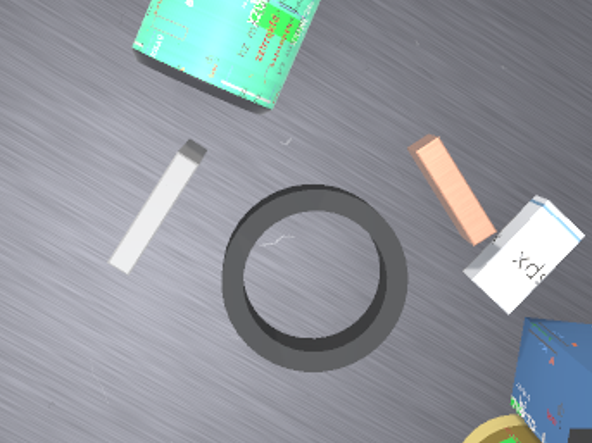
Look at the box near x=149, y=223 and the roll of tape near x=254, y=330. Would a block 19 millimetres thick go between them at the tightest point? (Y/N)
Y.
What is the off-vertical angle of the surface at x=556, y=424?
~0°.
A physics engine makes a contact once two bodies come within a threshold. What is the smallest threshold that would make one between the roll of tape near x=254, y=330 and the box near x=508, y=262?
~35 millimetres.
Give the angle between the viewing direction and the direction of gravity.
~10°.
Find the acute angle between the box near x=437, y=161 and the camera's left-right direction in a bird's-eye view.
~57°.
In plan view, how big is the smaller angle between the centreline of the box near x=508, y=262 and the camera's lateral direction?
~47°.
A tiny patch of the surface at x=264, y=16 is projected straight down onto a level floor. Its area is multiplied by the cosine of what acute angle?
~26°.
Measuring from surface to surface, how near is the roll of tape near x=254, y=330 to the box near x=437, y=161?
~31 millimetres.
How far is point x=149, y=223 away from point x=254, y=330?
~102 millimetres.
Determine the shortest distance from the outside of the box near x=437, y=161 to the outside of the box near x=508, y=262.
~10 millimetres.
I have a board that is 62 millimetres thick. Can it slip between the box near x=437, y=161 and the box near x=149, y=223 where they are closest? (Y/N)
Y.
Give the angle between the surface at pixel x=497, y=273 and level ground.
~1°.
